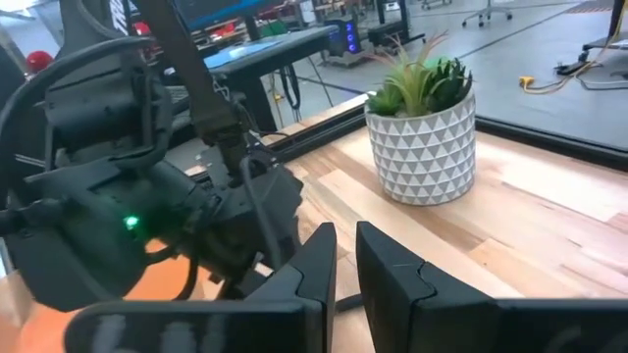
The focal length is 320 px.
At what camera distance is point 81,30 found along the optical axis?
0.795 ft

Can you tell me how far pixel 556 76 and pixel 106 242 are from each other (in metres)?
3.356

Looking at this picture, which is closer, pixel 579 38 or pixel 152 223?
pixel 152 223

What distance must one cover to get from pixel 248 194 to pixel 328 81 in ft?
13.148

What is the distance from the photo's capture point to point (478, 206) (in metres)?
0.390

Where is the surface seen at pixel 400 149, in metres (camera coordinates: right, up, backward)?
(0.102, 0.034, -0.381)

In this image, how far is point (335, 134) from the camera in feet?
2.178

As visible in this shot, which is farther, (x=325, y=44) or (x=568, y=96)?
(x=568, y=96)

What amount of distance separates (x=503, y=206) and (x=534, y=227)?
45 mm

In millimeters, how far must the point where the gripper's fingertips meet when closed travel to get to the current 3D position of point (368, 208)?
340

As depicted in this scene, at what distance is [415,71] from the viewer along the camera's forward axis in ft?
1.193

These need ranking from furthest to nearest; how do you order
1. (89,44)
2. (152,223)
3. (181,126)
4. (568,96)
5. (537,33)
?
(537,33) > (568,96) > (181,126) > (89,44) > (152,223)

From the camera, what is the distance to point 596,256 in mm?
293

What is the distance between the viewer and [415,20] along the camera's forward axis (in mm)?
5280

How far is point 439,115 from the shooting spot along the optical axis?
348 millimetres

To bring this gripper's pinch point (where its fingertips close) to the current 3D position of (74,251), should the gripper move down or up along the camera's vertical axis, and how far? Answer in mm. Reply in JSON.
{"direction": "down", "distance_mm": 21}

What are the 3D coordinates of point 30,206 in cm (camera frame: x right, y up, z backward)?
(-14.5, -1.5, -16.1)

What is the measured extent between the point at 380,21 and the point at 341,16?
0.620m

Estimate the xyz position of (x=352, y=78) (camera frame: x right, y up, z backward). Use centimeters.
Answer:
(46.2, 121.0, -389.9)

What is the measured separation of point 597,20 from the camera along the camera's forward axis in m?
3.512

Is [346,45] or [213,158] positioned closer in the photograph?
[213,158]

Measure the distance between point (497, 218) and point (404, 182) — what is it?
112 mm

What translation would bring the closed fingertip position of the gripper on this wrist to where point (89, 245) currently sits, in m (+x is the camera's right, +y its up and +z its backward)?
(-0.132, -0.018, -0.060)

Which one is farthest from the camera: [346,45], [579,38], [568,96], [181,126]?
[346,45]

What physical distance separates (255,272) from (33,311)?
38.8 centimetres

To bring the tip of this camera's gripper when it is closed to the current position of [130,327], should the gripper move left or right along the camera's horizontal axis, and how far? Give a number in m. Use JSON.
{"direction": "left", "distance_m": 0.031}

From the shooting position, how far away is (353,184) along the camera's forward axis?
19.76 inches
